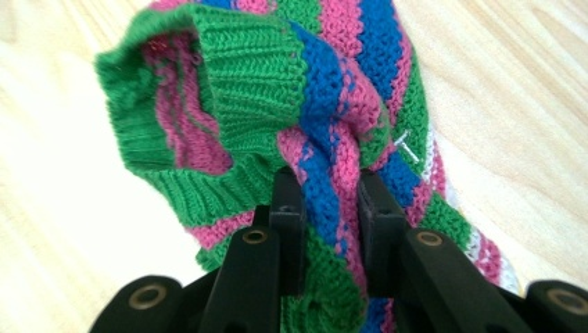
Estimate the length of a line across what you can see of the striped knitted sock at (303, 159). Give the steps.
Real span ~ 9.3 cm
Endpoints: (178, 215), (424, 106)
Span in the image = sqrt((424 - 178)**2 + (215 - 106)**2) = 269 px
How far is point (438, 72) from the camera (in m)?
0.13
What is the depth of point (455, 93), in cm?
12.9
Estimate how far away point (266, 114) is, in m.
0.08
